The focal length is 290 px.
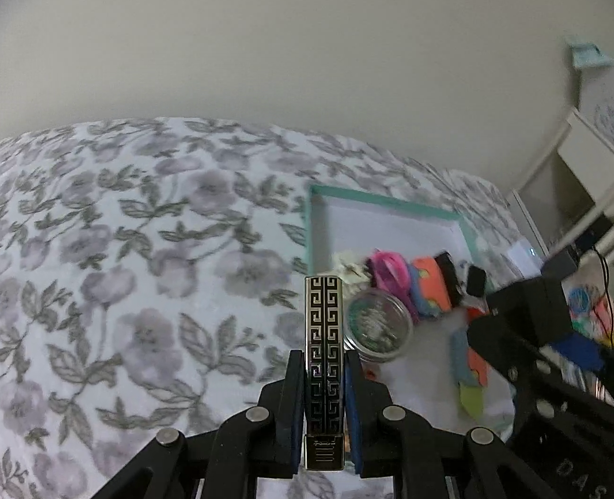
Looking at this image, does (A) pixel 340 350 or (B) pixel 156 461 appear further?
(A) pixel 340 350

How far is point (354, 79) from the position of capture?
42.5cm

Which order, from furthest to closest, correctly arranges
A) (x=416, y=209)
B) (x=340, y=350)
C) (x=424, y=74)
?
1. (x=424, y=74)
2. (x=416, y=209)
3. (x=340, y=350)

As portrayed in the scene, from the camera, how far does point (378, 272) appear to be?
0.868 ft

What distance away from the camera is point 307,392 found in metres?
0.100

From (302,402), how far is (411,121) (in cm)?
51.8

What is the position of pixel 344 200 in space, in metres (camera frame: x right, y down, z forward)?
(0.047, -0.063, 0.362)

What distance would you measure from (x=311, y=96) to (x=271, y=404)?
0.483 m

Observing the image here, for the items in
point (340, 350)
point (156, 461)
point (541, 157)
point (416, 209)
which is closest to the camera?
point (156, 461)

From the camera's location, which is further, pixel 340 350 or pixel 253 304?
pixel 253 304

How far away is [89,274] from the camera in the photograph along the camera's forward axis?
0.246 metres

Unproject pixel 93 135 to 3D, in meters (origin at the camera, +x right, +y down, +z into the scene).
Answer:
(-0.383, -0.219, 0.390)

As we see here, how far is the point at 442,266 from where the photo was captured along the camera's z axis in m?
0.311

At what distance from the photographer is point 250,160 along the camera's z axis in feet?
1.305

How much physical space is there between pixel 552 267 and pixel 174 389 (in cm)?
53.3

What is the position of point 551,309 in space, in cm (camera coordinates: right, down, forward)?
(12.9, 2.7, 11.1)

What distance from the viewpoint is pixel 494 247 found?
1.340ft

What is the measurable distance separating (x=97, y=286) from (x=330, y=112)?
0.439m

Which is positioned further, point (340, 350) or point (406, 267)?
point (406, 267)

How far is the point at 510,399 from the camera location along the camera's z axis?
0.245 metres

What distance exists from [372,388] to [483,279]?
272mm

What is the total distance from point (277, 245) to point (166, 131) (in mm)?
296

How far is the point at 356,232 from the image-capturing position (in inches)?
13.70
